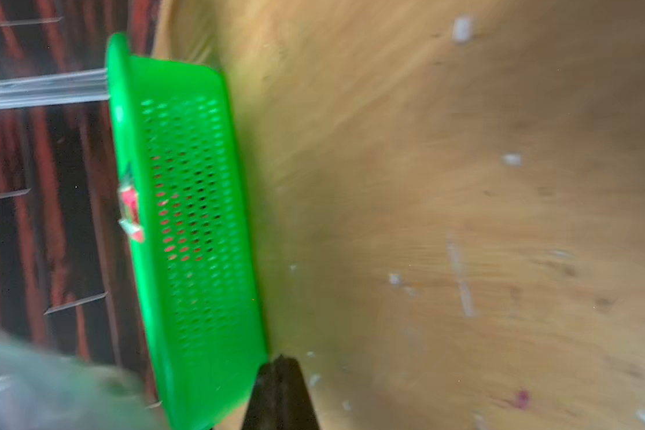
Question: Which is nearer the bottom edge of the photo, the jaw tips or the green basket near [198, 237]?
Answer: the jaw tips

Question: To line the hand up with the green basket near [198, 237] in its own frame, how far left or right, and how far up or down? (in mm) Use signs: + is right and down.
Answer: (-63, 121)

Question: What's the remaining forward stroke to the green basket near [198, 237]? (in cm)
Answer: 21.4

